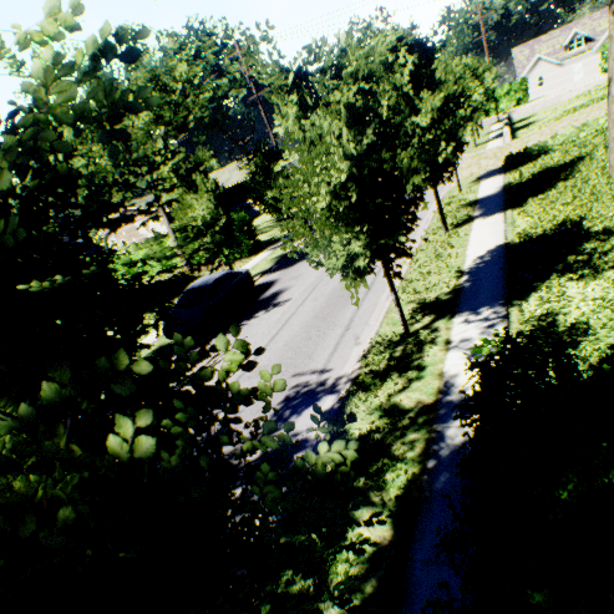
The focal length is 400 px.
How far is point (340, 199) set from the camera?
741 centimetres

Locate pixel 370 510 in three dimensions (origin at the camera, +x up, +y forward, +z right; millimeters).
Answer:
(-2814, 5299, 888)

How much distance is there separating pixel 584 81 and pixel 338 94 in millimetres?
67771

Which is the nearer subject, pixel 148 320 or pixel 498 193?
pixel 498 193

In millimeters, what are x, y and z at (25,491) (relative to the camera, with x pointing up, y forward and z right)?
(-696, 1505, -1051)

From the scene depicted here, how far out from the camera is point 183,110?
25477 mm

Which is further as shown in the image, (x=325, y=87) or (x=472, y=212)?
(x=472, y=212)

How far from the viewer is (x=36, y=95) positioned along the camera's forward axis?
6.55 feet

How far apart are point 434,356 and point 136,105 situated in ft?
23.9

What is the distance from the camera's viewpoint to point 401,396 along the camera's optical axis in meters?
7.32

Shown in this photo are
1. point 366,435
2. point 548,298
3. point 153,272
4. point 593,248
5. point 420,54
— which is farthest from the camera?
point 153,272

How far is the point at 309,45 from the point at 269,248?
71.6 feet

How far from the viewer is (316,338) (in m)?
11.6

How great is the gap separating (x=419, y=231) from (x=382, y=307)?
7.56 metres

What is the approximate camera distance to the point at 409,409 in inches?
272

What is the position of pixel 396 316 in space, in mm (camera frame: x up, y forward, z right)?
(-295, 10524, 2418)

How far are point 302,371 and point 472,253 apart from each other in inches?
270

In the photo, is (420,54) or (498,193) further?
(498,193)

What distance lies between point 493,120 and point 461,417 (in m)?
61.6

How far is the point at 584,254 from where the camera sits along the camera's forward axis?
9.43 m

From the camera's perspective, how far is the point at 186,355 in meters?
1.40

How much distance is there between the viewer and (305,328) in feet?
41.3

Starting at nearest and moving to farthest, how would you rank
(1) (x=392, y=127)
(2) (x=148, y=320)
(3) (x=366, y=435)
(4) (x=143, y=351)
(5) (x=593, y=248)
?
(3) (x=366, y=435), (1) (x=392, y=127), (5) (x=593, y=248), (4) (x=143, y=351), (2) (x=148, y=320)
